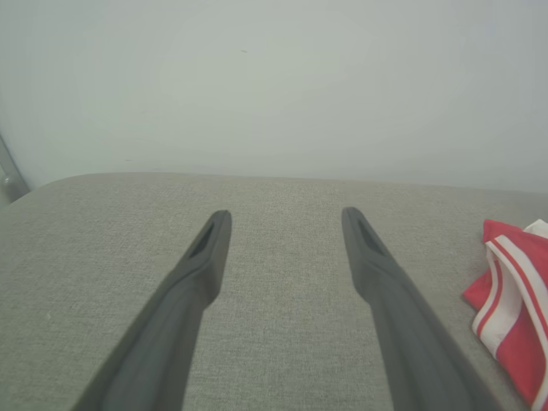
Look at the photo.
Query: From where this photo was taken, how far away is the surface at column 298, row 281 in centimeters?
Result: 25.0 cm.
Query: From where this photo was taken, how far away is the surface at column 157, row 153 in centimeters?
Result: 62.0 cm.
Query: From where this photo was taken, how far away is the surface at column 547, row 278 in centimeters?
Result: 17.6 cm.
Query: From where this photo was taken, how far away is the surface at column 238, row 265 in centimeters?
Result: 26.8 cm.
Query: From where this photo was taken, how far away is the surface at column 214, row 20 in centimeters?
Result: 47.0 cm.
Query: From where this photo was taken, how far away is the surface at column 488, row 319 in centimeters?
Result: 19.7 cm.
